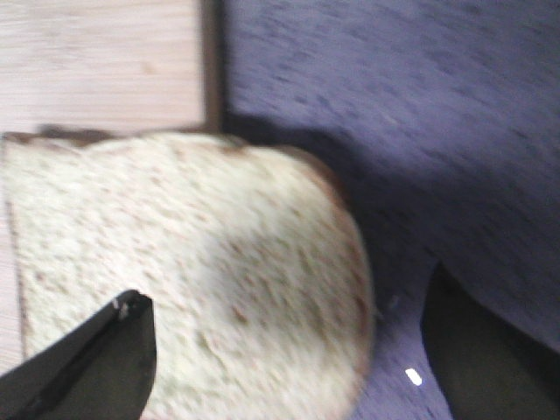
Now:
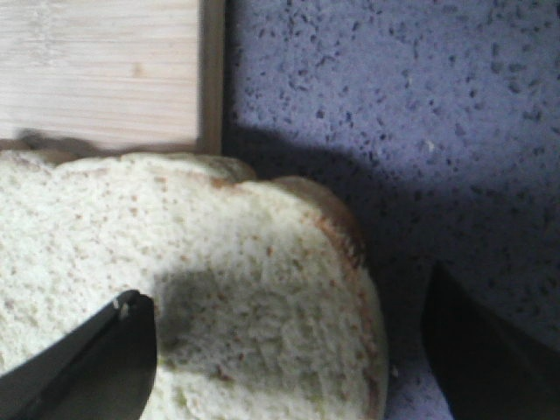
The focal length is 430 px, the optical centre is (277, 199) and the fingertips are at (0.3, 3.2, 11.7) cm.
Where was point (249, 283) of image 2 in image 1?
[258, 232]
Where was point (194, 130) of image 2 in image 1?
[199, 116]
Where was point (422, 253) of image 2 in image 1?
[391, 209]
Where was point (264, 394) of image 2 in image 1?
[275, 326]
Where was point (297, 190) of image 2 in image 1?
[291, 153]
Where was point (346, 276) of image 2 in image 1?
[336, 219]
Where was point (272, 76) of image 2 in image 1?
[258, 71]
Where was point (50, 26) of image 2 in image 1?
[66, 35]
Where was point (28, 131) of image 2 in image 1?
[49, 126]
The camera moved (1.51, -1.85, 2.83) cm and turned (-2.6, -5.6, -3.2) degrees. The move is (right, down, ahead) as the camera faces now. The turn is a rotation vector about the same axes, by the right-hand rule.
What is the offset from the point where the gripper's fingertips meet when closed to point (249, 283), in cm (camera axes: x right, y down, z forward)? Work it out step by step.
Same point in image 1: (258, 232)
Lens distortion: small
Corrected for the turn = (258, 232) rotated by (2.6, 5.6, 3.2) degrees = (299, 212)
Shift in y = 212 - 283 = -71 px
Pixels from centre = 212 - 199 = 13 px
Depth = (focal length · move down - pixels from centre · move ahead) / shift = (430 · (-1.85) - 13 · 2.83) / (-71) = (-795.5 - 36.79) / (-71) = -832.29 / (-71) = 11.7 cm
Right of the camera = (x - centre x) · depth / focal length = (249 - 277) · 11.7 / 430 = -0.8 cm
Down from the camera = (y - centre y) · depth / focal length = (283 - 199) · 11.7 / 430 = 2.3 cm
From the fingertips = (right, down, depth) - fingertips = (-0.8, 2.3, 11.7) - (0.3, 3.2, 11.7) = (-1.1, -0.9, 0.0) cm
Would closing now pinch that exact spot? yes
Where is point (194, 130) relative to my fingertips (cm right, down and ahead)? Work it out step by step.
Same point in image 1: (199, 116)
Lens distortion: small
Corrected for the turn = (199, 116) rotated by (2.6, 5.6, 3.2) degrees = (246, 94)
Shift in x = 246 - 194 = 52 px
Pixels from centre = 246 - 277 = -31 px
Depth = (focal length · move right - pixels from centre · move ahead) / shift = (430 · 1.51 - (-31) · 2.83) / 52 = (649.3 - (-87.73)) / 52 = 737.03 / 52 = 14.2 cm
Right of the camera = (x - centre x) · depth / focal length = (194 - 277) · 14.2 / 430 = -2.7 cm
Down from the camera = (y - centre y) · depth / focal length = (130 - 199) · 14.2 / 430 = -2.3 cm
From the fingertips = (right, down, depth) - fingertips = (-2.7, -2.3, 14.2) - (0.3, 3.2, 11.7) = (-3.0, -5.5, 2.5) cm
Would closing now pinch that exact spot? no
